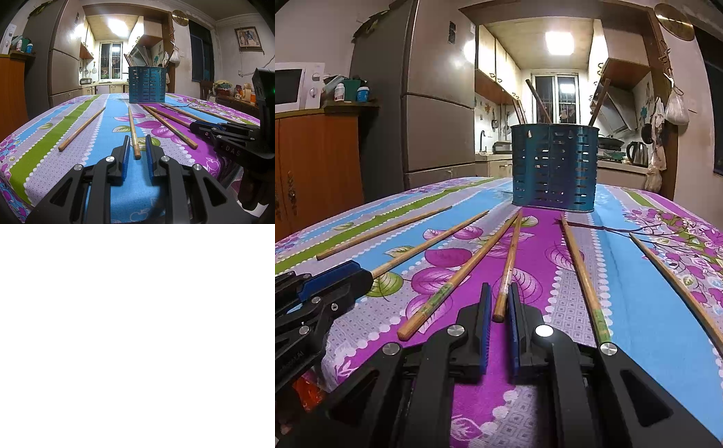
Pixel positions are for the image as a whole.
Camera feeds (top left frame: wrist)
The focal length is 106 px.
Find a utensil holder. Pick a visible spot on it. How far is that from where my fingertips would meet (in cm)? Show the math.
Where the fingertips would meet: pixel (137, 141), depth ≈ 13.1 cm
Utensil holder: pixel (147, 85), depth ≈ 37.4 cm
Ahead = object depth − fingertip depth = 37.4 − 13.1 = 24.3 cm
Right of the fingertips ≈ 3.6 cm
Down from the fingertips ≈ -13.9 cm
Total distance = √(ahead² + right² + down²) = √(24.3² + 3.6² + (-13.9)²) = 28.2 cm
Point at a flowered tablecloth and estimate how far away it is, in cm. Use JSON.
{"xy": [51, 138], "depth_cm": 12.7}
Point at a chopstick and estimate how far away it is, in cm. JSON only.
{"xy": [133, 132], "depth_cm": 15.5}
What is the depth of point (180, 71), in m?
1.42
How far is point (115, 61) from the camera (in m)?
3.22
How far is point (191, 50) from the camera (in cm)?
142.7
